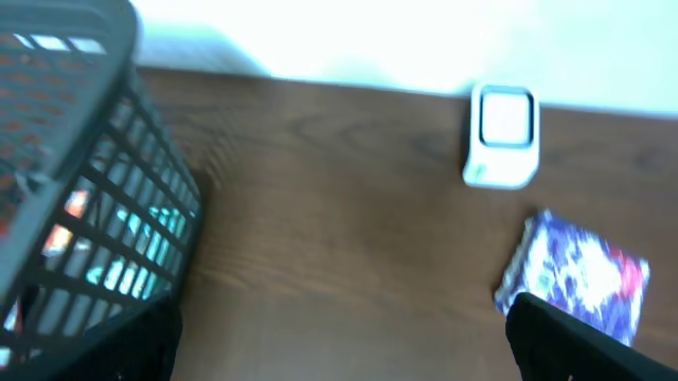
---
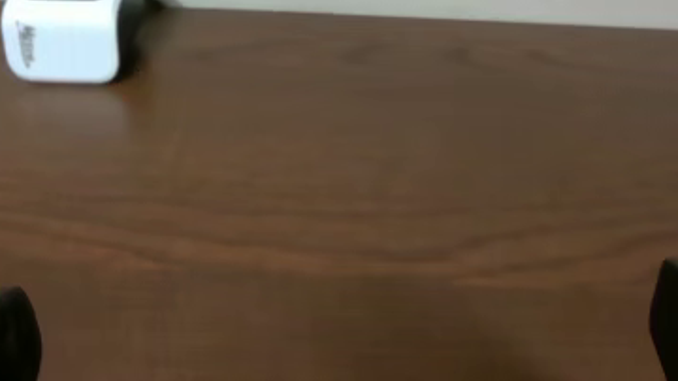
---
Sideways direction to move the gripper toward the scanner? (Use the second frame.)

left

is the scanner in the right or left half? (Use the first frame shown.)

right

